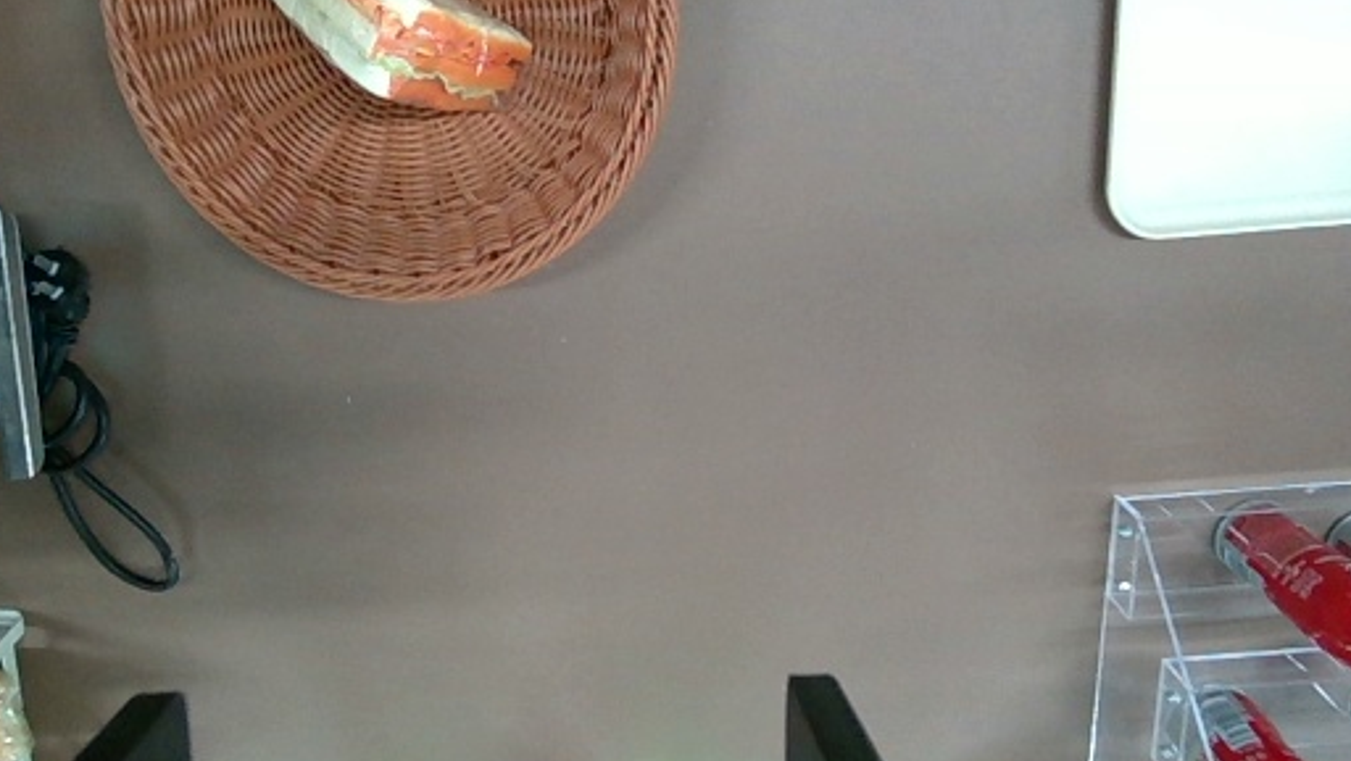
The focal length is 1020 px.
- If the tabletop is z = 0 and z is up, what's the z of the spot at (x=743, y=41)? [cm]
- 0.0 centimetres
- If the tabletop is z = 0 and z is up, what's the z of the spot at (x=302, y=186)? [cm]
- 1.9 centimetres
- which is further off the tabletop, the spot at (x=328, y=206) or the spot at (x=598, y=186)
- the spot at (x=598, y=186)
